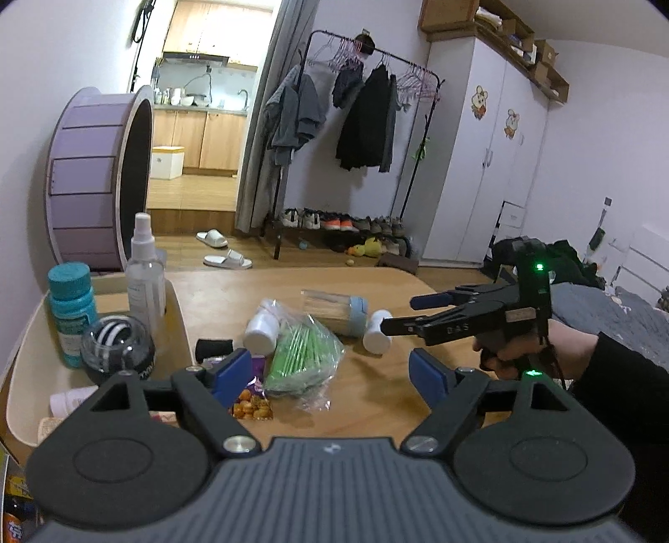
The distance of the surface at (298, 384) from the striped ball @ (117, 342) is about 0.154m.
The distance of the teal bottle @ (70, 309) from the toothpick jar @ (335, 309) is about 0.283m.
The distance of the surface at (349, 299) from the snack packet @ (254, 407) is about 0.175m.
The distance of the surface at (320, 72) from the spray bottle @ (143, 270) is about 2.056m.
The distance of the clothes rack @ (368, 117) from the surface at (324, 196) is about 0.689m.
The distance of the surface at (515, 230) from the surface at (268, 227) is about 2.211m.
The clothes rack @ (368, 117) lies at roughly 1.673m from the camera.
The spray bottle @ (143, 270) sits 0.233m from the camera.
